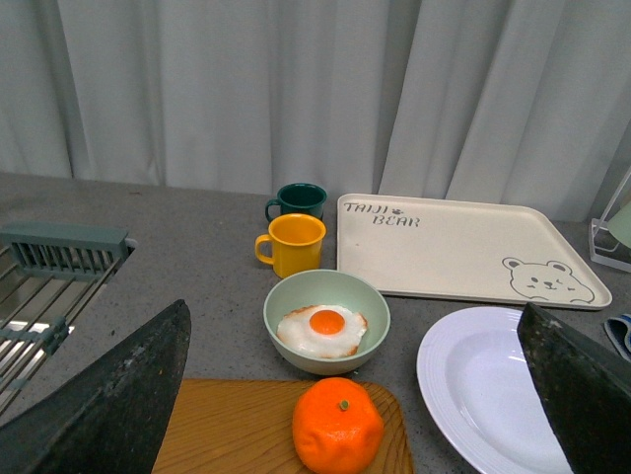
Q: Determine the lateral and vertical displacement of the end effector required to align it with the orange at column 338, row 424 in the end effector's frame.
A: 0.8 centimeters to the right / 20.3 centimeters down
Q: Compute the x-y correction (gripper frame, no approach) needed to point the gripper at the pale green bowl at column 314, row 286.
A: 1.1 centimeters to the left / 21.6 centimeters down
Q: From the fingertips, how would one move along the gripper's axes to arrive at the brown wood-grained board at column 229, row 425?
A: 8.7 centimeters to the left / 25.1 centimeters down / 14.4 centimeters forward
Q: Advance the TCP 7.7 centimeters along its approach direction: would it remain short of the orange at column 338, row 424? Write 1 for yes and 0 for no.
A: 1
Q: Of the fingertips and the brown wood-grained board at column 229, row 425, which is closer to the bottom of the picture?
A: the brown wood-grained board at column 229, row 425
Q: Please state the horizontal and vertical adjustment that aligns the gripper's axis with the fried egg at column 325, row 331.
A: 0.2 centimeters to the right / 23.5 centimeters down
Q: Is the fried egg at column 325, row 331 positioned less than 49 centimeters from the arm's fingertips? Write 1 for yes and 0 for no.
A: 1
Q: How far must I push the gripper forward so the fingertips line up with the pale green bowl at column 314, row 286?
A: about 30.5 centimeters
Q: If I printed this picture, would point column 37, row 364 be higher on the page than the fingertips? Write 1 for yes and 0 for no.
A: 0
